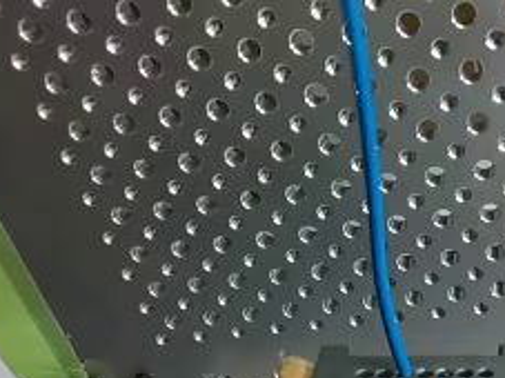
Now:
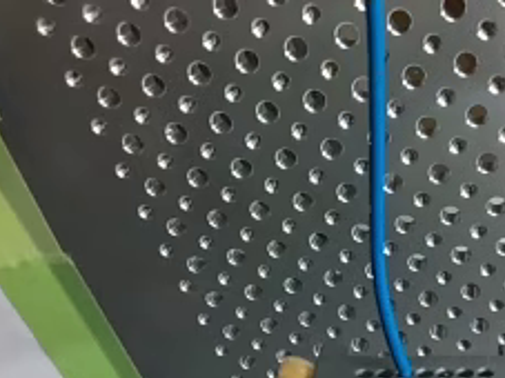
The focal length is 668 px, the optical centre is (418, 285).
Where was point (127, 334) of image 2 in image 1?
[48, 285]
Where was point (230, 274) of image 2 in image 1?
[157, 229]
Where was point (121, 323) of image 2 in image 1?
[41, 273]
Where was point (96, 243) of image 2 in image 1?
[15, 187]
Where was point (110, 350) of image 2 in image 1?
[29, 300]
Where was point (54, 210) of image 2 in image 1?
out of view
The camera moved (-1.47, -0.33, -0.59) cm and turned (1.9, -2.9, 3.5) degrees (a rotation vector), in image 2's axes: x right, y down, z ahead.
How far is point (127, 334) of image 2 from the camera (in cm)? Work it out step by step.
In image 1: (48, 285)
Lens distortion: small
With the camera's turn undone = (48, 285) rotated by (-1.9, 2.9, -3.5) degrees = (92, 328)
Shift in x = 92 - 127 = -35 px
Pixels from centre = 92 - 418 = -326 px
Depth = (focal length * move right - pixels from centre * move ahead) / shift = (668 * (-1.47) - (-326) * (-0.59)) / (-35) = (-981.96 - 192.34) / (-35) = -1174.3 / (-35) = 33.6 cm
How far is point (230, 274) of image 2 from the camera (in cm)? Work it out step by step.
In image 1: (157, 229)
Lens distortion: small
With the camera's turn undone = (157, 229) rotated by (-1.9, 2.9, -3.5) degrees = (193, 267)
Shift in x = 193 - 230 = -37 px
Pixels from centre = 193 - 418 = -225 px
Depth = (focal length * move right - pixels from centre * move ahead) / shift = (668 * (-1.47) - (-225) * (-0.59)) / (-37) = (-981.96 - 132.75) / (-37) = -1114.71 / (-37) = 30.1 cm
